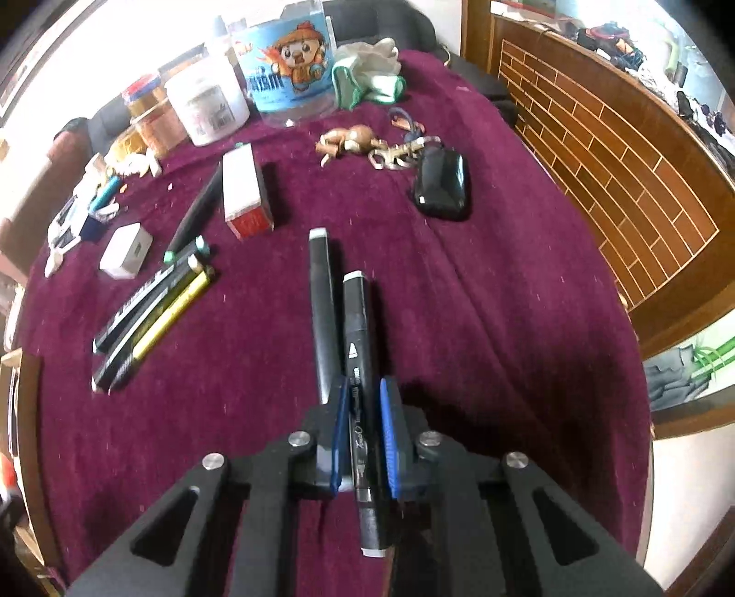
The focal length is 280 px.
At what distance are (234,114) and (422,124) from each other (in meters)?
0.229

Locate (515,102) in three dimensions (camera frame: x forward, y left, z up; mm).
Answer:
(717, -551, 759)

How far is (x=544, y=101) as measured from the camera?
571 millimetres

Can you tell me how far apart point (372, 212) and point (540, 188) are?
13.6 cm

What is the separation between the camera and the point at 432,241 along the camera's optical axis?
17.2 cm

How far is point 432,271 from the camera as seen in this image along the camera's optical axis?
164 millimetres

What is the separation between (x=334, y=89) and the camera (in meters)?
0.236

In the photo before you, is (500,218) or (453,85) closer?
(500,218)

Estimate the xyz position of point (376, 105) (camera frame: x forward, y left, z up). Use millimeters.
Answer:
(244, -12, 216)

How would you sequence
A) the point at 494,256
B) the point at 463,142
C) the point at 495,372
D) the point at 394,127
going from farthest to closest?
the point at 394,127, the point at 463,142, the point at 494,256, the point at 495,372

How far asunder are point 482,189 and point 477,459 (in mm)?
179

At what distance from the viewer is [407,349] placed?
0.148m

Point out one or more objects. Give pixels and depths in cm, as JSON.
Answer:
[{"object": "table", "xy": [505, 321], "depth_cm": 14.5}, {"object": "black key fob", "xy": [443, 185], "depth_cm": 17.9}]

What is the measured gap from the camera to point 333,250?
7.09 inches

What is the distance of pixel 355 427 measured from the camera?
0.381 ft

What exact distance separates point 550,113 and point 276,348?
974 mm

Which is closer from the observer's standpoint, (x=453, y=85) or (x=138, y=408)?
(x=138, y=408)

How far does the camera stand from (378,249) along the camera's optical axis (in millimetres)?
177
